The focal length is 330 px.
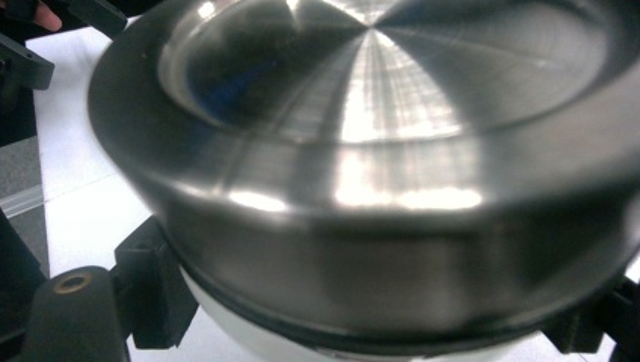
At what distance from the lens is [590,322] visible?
2.82 inches

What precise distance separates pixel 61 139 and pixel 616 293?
324mm

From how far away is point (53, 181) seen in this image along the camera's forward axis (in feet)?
0.733

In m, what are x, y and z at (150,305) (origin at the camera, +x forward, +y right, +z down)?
(0.070, -0.037, 0.027)

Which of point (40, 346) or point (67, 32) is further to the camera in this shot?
point (67, 32)

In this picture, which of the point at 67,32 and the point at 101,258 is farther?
the point at 67,32

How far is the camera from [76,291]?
0.203 ft

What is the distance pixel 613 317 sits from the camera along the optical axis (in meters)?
0.068

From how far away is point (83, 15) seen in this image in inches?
10.72

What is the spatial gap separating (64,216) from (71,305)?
0.613ft

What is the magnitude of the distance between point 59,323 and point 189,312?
29mm

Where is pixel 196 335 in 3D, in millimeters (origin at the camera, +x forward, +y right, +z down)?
(157, -59, 75)

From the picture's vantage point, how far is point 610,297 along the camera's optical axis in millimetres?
69

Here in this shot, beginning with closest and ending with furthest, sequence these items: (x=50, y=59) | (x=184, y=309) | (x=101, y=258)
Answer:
(x=184, y=309), (x=101, y=258), (x=50, y=59)

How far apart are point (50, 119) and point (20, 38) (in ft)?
0.530

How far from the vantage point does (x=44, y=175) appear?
228 mm

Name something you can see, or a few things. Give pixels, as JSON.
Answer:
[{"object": "tin", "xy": [378, 151]}]

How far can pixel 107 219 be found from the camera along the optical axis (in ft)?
0.663
